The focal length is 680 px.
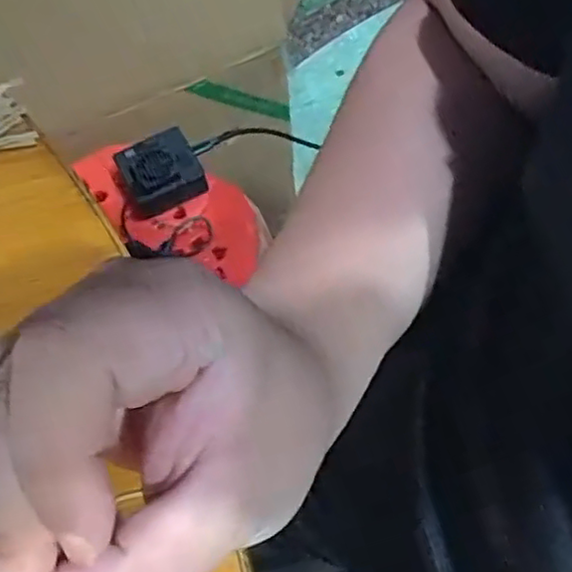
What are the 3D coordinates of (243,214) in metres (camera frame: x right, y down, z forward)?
(-0.045, -0.075, 0.722)

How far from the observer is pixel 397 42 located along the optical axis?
14.22 inches

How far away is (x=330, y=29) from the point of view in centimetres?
147.2

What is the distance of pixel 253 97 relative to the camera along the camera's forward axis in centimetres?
89.3

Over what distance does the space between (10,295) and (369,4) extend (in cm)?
131.2

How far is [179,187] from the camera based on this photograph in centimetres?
70.4

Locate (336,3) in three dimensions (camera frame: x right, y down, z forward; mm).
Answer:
(110, -609, 1491)

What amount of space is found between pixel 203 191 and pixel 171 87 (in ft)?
0.561

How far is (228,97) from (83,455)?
0.780 meters

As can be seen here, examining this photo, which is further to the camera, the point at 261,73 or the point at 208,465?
the point at 261,73

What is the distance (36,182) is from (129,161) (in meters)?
0.309

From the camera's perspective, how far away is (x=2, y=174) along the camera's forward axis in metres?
0.404

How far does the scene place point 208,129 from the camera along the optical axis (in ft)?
2.962

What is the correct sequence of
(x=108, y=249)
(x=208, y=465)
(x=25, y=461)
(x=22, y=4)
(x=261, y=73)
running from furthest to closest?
1. (x=261, y=73)
2. (x=22, y=4)
3. (x=108, y=249)
4. (x=208, y=465)
5. (x=25, y=461)

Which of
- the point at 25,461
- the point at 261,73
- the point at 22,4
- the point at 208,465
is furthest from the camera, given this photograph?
the point at 261,73

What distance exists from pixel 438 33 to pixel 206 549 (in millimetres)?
270

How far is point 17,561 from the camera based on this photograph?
5.98 inches

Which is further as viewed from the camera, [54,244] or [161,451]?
[54,244]

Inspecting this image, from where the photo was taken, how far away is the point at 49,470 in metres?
0.141

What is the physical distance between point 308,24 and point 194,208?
0.891 m

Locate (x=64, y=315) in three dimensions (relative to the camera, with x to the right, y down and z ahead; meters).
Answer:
(-0.049, 0.007, 0.151)

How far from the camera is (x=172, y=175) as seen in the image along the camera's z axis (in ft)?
2.282

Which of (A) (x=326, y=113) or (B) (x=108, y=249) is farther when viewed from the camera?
(A) (x=326, y=113)
